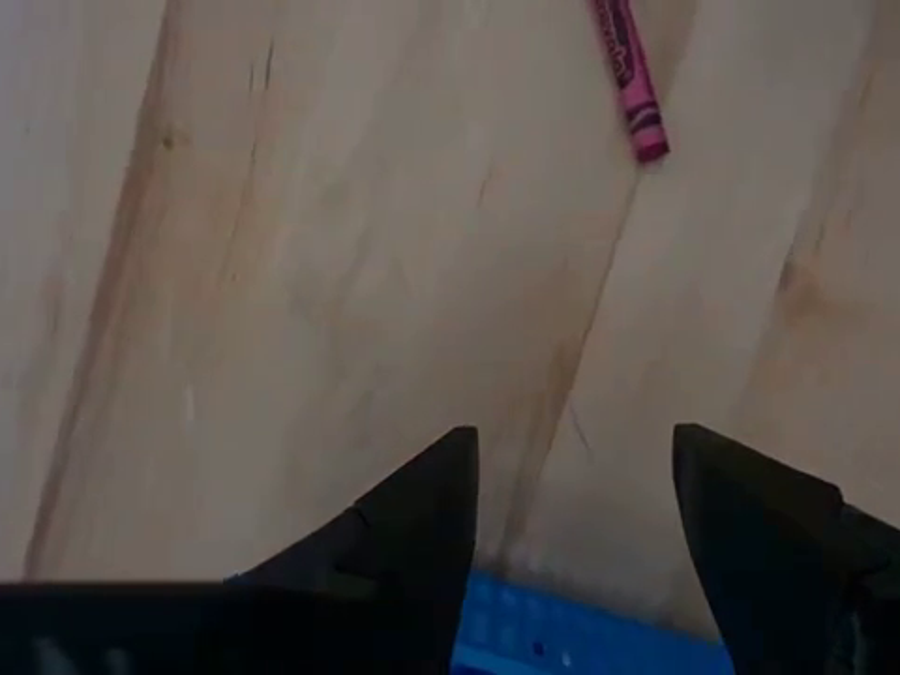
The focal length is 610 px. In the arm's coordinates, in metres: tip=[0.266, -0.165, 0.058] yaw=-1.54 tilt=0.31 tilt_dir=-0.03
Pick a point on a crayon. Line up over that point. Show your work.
Crayon: pixel (632, 85)
Spot straight below the gripper: (559, 400)
Offset right in the image ≈ 0.019 m
Offset up in the image ≈ 0.084 m
Image right, in the arm's axes = (cos(yaw), sin(yaw)) = (cos(-1.54), sin(-1.54)) = (0.031, -1.000)
Image up, in the arm's axes = (-sin(yaw), cos(yaw)) = (1.000, 0.031)
Move = offset right · image right + offset up · image up = 0.019 · (0.031, -1.000) + 0.084 · (1.000, 0.031) = (0.085, -0.016) m
Target = tip + move = (0.266, -0.165) + (0.085, -0.016) = (0.351, -0.181) m
Length of the move = √(0.085² + (-0.016)²) = 0.086 m
Lined up to begin with (within 0.02 m)? 0.086 ≥ 0.02, so no
